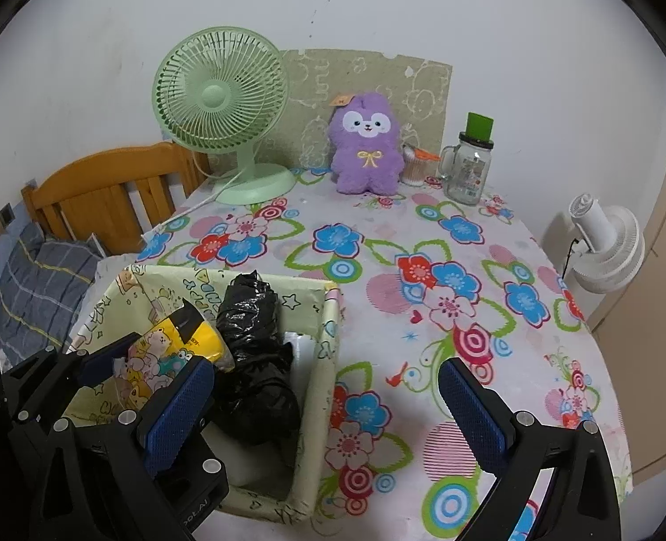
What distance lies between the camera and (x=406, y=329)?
27.5 cm

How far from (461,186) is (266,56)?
412 millimetres

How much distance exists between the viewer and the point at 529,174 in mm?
563

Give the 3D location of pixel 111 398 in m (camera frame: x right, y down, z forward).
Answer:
(-0.188, 0.107, 0.155)

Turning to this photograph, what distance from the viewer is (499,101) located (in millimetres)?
455

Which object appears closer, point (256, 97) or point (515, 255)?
point (256, 97)

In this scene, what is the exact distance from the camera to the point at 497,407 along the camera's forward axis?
2.74 inches

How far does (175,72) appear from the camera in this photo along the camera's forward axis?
10.61 inches

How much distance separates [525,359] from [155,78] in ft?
2.029

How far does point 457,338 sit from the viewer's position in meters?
0.265

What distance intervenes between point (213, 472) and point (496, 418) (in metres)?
0.096

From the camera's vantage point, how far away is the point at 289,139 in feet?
1.848

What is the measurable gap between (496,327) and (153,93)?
0.575 metres

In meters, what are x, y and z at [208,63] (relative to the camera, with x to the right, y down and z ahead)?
(-0.171, -0.295, 0.271)

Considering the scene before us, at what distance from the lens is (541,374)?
8.77 inches

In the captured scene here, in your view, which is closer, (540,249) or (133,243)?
(540,249)

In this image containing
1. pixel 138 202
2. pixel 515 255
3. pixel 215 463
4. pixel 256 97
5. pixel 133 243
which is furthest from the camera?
pixel 133 243

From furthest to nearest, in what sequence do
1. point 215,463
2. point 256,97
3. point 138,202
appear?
1. point 138,202
2. point 256,97
3. point 215,463

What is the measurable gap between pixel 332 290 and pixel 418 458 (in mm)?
155

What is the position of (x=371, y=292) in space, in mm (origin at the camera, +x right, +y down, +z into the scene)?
(45, 25, 314)

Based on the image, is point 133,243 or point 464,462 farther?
point 133,243

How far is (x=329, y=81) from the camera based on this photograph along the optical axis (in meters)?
0.474

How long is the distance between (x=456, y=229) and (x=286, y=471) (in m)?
0.421
